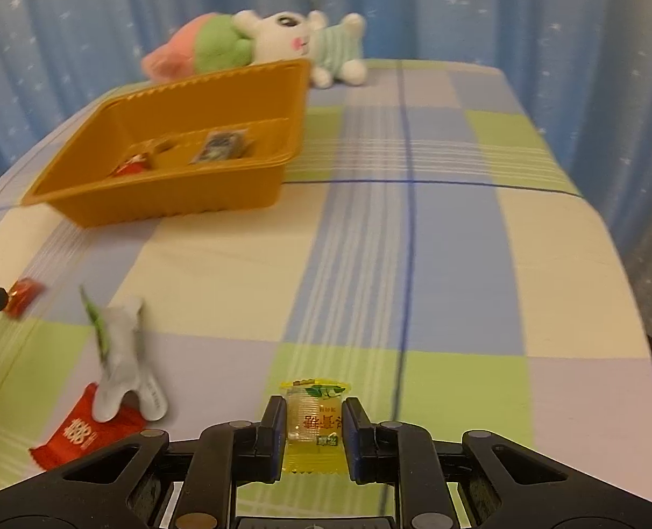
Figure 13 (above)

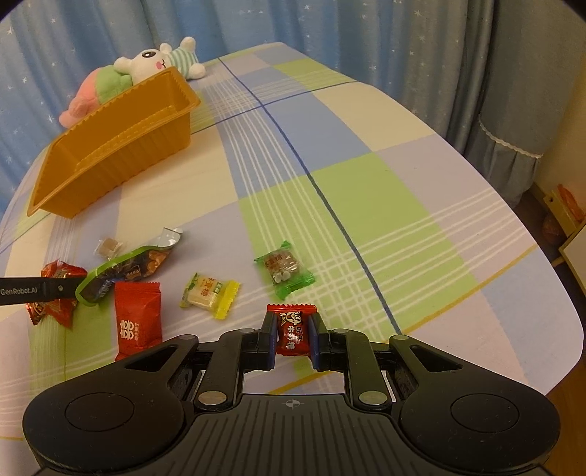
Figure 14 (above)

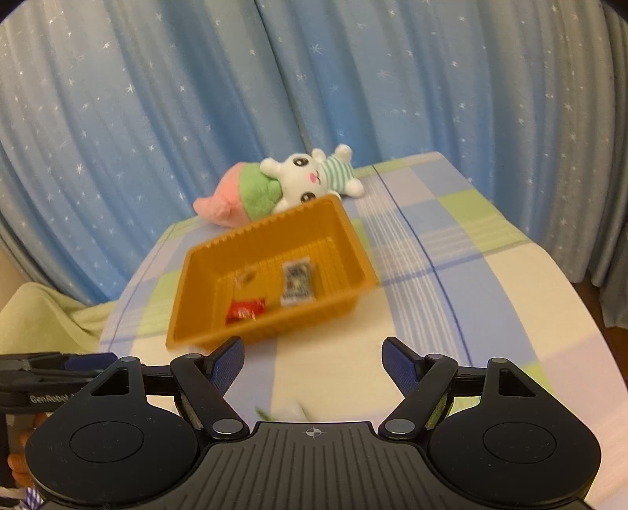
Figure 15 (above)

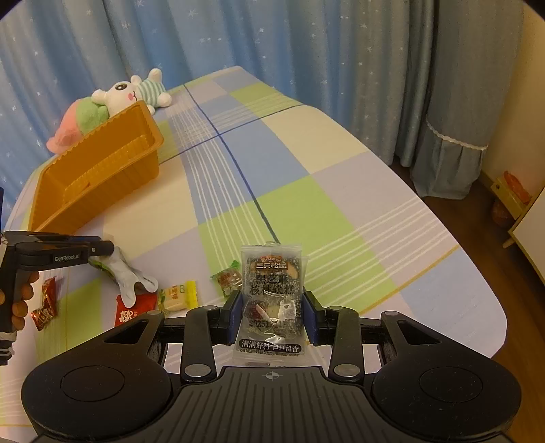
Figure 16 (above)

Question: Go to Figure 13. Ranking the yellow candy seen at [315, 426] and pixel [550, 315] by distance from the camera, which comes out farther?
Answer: Pixel [550, 315]

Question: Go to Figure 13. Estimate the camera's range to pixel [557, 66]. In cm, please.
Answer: Approx. 66.0 cm

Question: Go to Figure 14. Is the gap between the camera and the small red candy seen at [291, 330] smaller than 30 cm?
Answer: Yes

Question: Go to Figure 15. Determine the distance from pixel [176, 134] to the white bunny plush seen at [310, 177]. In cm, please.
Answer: Approx. 45.2 cm

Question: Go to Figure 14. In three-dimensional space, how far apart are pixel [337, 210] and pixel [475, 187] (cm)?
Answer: Approx. 14.9 cm

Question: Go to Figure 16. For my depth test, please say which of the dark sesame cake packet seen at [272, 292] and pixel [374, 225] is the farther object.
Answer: Pixel [374, 225]

